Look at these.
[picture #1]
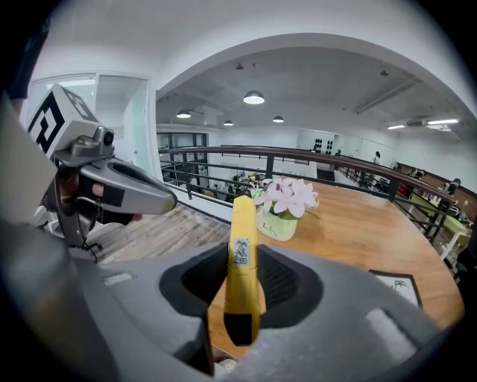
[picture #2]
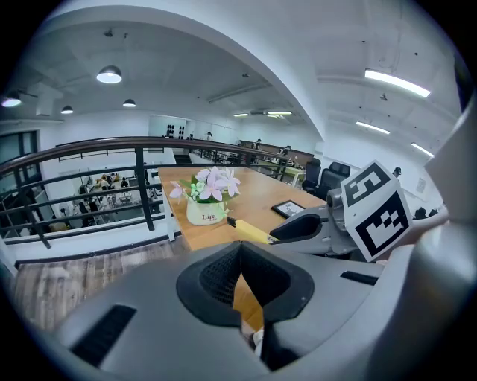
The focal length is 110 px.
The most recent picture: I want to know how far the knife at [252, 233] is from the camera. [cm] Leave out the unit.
18

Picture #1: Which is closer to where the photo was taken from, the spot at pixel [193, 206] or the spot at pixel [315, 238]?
spot at pixel [315, 238]

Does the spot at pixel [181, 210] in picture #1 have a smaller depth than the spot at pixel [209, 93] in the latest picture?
Yep

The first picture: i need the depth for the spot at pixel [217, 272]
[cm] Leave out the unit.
8

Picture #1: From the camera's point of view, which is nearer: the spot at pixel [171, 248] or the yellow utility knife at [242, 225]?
yellow utility knife at [242, 225]

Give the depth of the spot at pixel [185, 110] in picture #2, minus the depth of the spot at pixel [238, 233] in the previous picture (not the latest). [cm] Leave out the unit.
446

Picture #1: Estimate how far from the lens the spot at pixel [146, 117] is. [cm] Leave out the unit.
146

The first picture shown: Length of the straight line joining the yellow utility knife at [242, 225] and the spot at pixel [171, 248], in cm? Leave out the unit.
136

